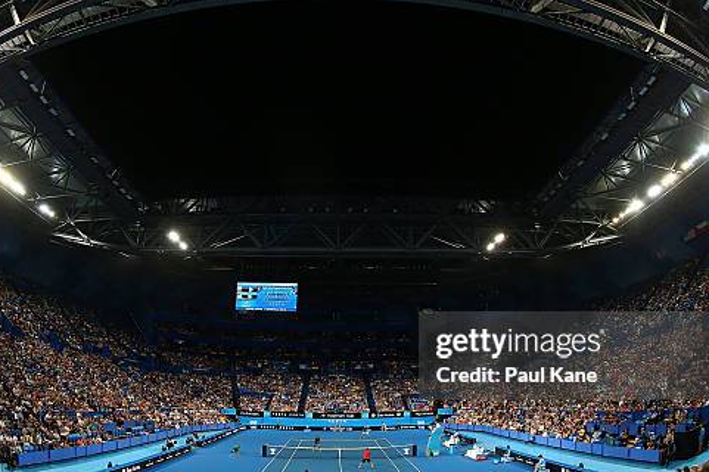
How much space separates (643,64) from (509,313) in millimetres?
37018

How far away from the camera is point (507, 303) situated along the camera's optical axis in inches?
2265

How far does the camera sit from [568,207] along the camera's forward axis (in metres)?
31.9

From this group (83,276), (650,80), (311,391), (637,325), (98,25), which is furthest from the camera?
(311,391)

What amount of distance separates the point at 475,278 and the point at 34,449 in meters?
45.4

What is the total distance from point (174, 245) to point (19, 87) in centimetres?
2010

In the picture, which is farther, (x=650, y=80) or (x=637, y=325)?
(x=637, y=325)

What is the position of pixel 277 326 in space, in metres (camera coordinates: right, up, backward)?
(-8.90, -10.55, -63.61)

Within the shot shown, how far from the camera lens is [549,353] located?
45.6 m

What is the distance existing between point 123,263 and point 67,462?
2605 cm

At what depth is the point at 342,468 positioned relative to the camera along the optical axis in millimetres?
27842

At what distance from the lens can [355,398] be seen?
56317 mm

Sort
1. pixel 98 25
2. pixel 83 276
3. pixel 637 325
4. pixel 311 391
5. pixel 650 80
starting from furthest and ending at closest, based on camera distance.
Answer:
pixel 311 391 > pixel 83 276 > pixel 637 325 > pixel 650 80 > pixel 98 25

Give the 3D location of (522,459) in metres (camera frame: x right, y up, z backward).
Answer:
(8.60, -11.46, -28.28)

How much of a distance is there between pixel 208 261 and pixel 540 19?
1736 inches

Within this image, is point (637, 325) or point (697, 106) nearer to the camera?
point (697, 106)

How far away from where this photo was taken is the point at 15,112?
23.6m

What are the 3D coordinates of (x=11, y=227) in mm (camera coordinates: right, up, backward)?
(-23134, 525, -36652)

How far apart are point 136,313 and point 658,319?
151 feet

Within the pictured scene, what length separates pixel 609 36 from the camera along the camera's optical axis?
53.8 feet

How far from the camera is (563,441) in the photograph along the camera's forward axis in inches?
1216

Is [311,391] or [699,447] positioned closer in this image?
[699,447]

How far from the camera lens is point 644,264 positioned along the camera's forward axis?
4091 cm
